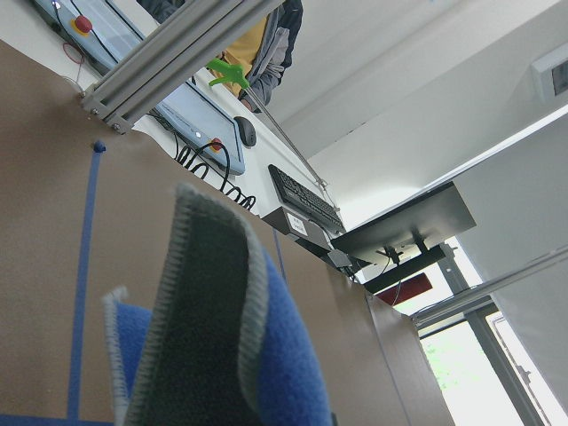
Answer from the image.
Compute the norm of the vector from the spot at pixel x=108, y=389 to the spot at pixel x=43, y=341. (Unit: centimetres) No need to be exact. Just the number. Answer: 7
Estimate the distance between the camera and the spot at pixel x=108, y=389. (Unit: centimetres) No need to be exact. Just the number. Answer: 37
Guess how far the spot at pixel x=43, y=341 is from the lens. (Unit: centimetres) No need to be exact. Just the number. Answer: 34
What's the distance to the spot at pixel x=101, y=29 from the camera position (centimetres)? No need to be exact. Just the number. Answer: 82
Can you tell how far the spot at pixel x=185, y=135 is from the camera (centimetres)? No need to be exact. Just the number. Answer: 91
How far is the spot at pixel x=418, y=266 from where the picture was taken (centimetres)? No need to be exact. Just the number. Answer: 115
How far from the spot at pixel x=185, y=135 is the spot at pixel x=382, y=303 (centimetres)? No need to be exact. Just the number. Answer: 74
